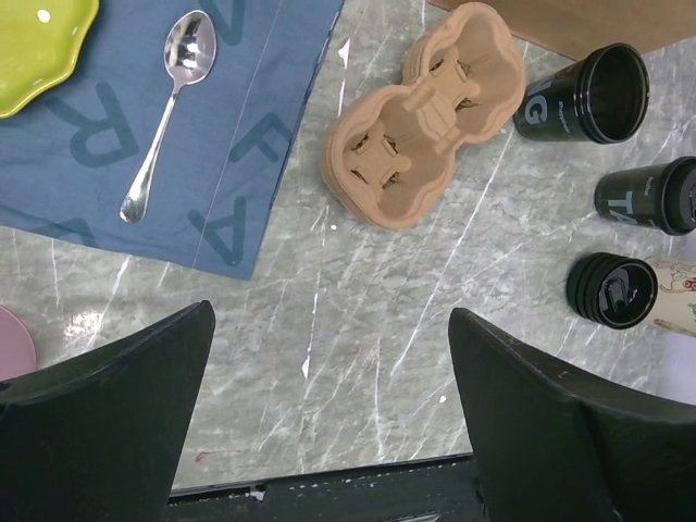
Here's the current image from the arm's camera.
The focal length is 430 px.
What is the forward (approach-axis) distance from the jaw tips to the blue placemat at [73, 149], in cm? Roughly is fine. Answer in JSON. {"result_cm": 18}
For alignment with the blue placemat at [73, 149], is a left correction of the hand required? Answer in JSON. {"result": true}
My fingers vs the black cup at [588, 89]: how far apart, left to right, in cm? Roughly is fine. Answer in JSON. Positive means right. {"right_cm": 22}
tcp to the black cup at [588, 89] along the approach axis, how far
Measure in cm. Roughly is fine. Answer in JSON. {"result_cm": 28}
